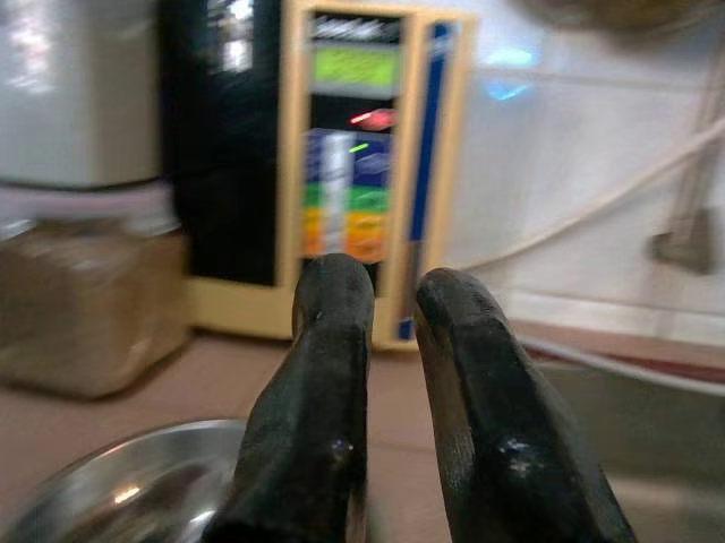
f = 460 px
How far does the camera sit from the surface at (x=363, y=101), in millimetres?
~340 mm
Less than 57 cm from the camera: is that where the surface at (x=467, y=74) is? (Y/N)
Y
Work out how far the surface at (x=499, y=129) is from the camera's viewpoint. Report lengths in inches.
~19.5 in
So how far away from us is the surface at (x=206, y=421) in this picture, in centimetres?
~27.0 cm
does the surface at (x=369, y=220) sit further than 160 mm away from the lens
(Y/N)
Y
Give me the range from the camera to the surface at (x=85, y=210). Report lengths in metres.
~0.289 m
